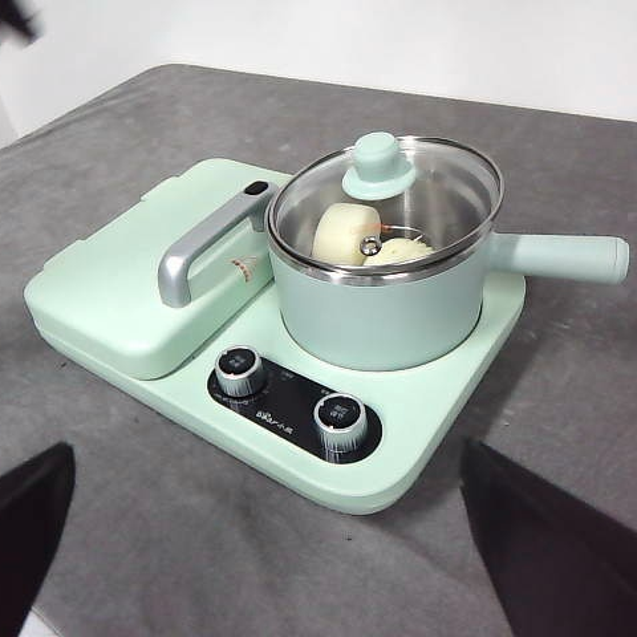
tool tip to the steamer at column 382, row 299 along axis (mm):
246
the steamer at column 382, row 299 lateral side:
right
